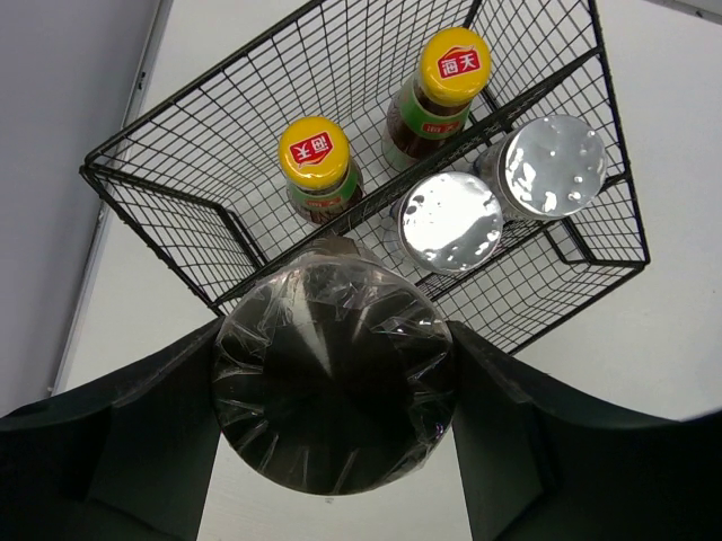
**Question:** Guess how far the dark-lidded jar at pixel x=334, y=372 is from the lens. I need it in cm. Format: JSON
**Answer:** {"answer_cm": 11.1}

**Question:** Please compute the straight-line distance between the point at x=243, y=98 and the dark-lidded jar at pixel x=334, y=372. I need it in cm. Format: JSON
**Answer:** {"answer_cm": 38.5}

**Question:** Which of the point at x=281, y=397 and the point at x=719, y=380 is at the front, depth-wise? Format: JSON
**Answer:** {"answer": "point at x=281, y=397"}

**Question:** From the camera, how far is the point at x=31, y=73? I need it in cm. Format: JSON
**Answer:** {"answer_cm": 35.1}

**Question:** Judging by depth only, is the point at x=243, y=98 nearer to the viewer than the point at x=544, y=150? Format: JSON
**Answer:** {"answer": false}

